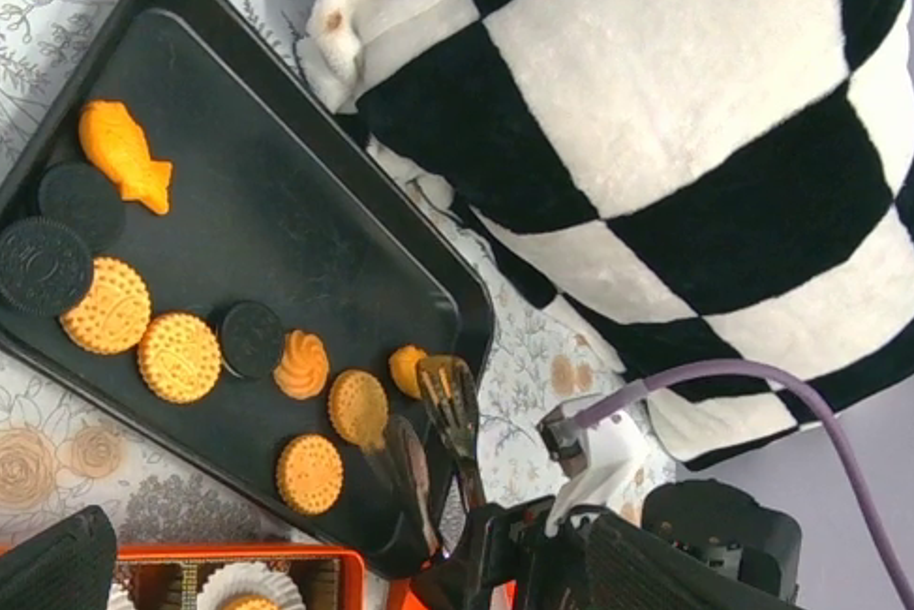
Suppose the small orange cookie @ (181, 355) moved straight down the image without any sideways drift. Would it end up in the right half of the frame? no
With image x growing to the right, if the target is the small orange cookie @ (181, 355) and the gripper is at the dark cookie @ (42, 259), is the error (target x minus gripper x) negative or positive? positive
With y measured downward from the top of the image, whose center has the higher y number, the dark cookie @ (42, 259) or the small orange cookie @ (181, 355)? the small orange cookie
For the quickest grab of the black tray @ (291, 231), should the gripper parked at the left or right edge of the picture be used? left
